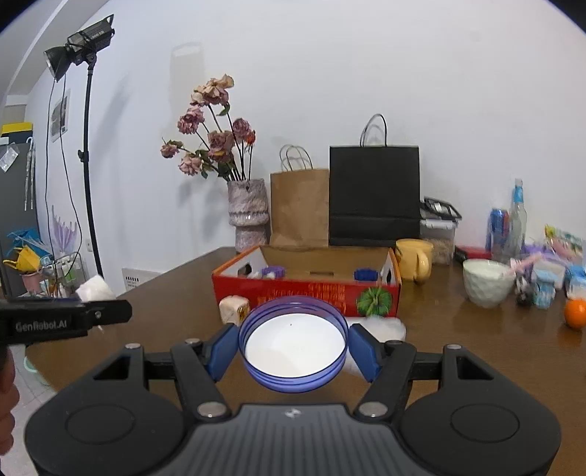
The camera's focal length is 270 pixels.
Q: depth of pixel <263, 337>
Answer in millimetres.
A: That's 144 mm.
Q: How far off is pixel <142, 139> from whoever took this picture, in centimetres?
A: Its depth is about 109.9 cm.
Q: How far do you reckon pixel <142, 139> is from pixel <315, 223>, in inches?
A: About 36.7 in, straight-line.
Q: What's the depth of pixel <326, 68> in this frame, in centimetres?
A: It's about 77.6 cm away.
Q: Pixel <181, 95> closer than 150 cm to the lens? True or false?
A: true
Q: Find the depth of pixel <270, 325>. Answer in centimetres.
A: The depth is 15.2 cm.
